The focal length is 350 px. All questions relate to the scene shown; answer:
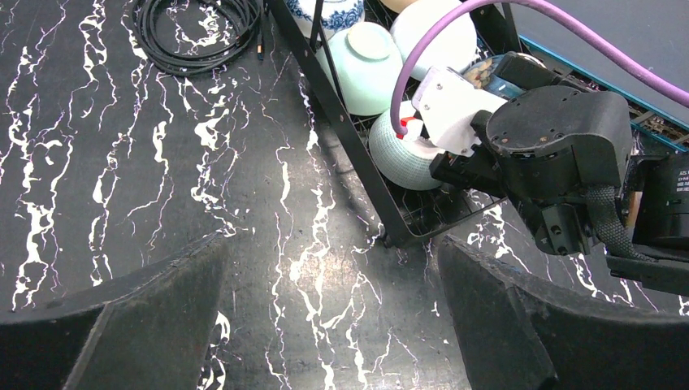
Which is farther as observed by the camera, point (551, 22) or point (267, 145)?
point (551, 22)

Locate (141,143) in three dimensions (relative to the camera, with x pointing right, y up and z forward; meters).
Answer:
(-0.223, 0.063, 0.396)

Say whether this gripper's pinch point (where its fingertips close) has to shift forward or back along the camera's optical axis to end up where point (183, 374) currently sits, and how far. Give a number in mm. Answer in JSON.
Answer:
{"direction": "back", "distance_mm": 43}

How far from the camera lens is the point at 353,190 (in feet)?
1.381

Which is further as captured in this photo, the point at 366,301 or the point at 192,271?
the point at 366,301

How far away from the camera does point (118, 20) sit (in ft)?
1.468

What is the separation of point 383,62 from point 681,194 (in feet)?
0.938

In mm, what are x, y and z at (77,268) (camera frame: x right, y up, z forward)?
(-256, -69, 342)

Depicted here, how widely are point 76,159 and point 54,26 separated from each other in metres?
0.190

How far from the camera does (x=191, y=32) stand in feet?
1.513

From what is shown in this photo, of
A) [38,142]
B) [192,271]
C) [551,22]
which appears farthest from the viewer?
[551,22]

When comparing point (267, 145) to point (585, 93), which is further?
point (267, 145)

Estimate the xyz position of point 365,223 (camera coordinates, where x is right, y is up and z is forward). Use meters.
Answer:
(0.032, -0.029, 0.409)

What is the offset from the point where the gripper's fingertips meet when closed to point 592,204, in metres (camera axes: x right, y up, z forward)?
(0.160, 0.014, 0.065)

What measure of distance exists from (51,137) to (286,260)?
0.291 m

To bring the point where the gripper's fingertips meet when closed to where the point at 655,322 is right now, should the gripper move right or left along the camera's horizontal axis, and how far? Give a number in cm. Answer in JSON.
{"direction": "right", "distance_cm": 4.8}

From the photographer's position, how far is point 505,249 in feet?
1.405

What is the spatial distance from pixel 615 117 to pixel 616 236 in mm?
73

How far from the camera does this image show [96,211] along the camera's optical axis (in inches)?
14.27

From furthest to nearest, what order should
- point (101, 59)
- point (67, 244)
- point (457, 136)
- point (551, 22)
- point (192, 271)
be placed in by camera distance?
1. point (551, 22)
2. point (101, 59)
3. point (67, 244)
4. point (457, 136)
5. point (192, 271)

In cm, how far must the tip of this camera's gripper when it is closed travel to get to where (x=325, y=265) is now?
24.2

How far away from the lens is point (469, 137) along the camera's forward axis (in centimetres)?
30.9

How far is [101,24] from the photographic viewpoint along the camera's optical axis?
441mm

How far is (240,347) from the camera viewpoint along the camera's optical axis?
1.122ft

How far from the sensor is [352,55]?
386mm

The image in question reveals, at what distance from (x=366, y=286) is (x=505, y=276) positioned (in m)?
0.299

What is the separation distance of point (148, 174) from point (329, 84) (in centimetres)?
22.3
